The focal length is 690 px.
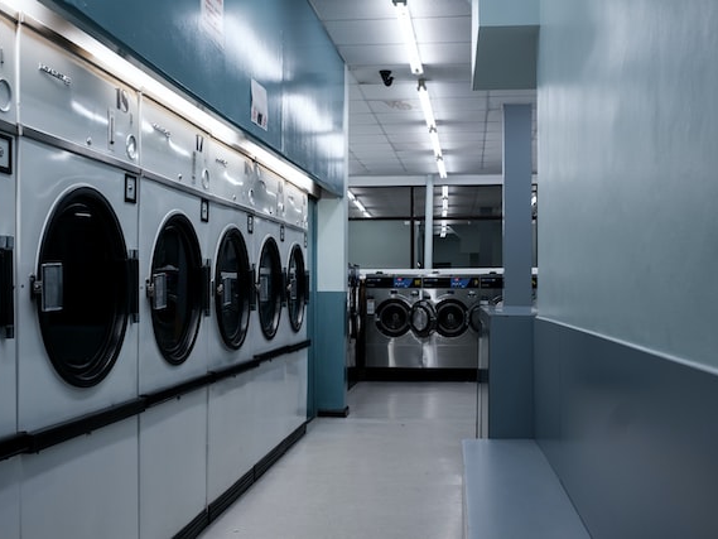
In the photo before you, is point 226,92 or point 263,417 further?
point 263,417

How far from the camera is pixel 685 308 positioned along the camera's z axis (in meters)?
1.29

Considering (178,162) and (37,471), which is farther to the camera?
(178,162)

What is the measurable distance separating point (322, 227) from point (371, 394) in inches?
111

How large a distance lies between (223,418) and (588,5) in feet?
10.5

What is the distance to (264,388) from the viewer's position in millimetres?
5251

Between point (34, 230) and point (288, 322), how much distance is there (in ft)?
12.2

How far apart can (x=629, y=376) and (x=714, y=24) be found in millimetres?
807

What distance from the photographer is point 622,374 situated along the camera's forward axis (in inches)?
65.9

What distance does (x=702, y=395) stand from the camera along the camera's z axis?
1118mm

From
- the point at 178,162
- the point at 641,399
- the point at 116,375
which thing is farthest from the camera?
the point at 178,162

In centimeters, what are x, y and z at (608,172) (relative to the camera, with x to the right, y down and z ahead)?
(72, -28, 199)

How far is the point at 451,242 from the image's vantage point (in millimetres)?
18316

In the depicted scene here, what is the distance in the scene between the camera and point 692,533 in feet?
3.86

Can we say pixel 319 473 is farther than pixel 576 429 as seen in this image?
Yes

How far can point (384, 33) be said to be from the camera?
21.2 feet

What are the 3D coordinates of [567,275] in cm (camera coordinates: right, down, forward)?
(84, 3, 277)

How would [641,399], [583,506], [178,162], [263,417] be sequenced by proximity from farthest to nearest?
[263,417]
[178,162]
[583,506]
[641,399]

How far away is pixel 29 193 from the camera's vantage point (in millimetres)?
2418

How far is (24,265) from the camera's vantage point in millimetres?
2401

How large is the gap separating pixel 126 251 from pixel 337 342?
4.60m

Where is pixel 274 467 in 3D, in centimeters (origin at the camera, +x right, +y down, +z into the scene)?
(-66, 156, 543)

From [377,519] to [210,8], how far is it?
3.14 meters
